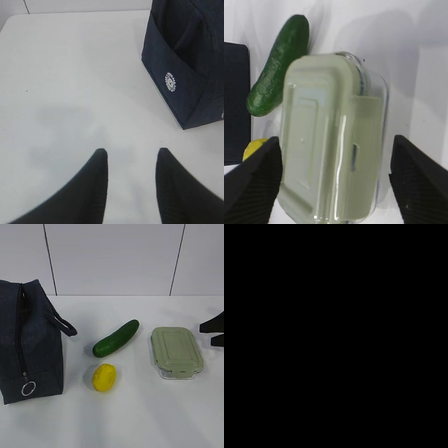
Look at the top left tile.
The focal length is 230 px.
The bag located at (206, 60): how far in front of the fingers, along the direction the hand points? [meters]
~0.209 m

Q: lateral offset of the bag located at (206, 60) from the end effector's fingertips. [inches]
Right by 4.1 in

